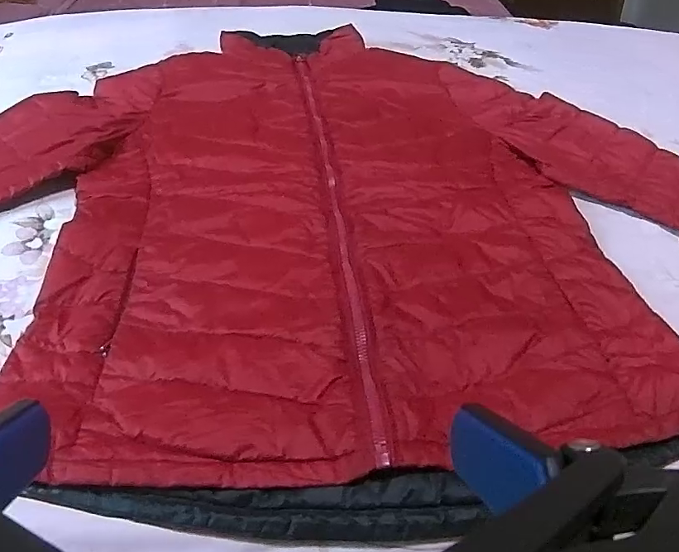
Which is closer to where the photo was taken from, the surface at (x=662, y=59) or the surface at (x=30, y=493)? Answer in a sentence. In the depth comparison of the surface at (x=662, y=59) and the surface at (x=30, y=493), the closer one is the surface at (x=30, y=493).
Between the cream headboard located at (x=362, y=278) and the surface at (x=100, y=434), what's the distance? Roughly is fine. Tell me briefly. I can't find the cream headboard in this picture.
